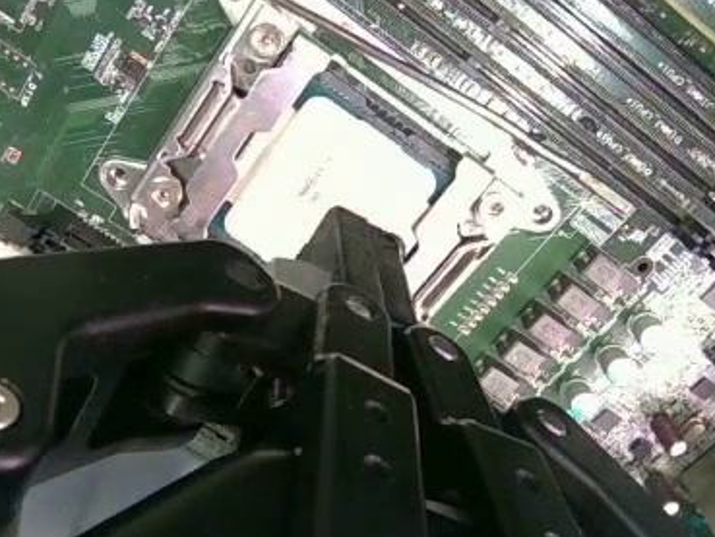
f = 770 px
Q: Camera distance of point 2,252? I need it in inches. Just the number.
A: 7.4
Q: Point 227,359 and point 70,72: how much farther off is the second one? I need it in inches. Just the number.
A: 3.2
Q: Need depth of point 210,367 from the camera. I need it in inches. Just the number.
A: 4.2
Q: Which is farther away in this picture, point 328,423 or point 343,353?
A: point 343,353
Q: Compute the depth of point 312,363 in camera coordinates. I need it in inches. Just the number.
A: 4.0
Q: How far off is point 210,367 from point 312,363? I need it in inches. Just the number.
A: 0.6
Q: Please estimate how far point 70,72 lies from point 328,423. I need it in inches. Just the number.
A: 5.5
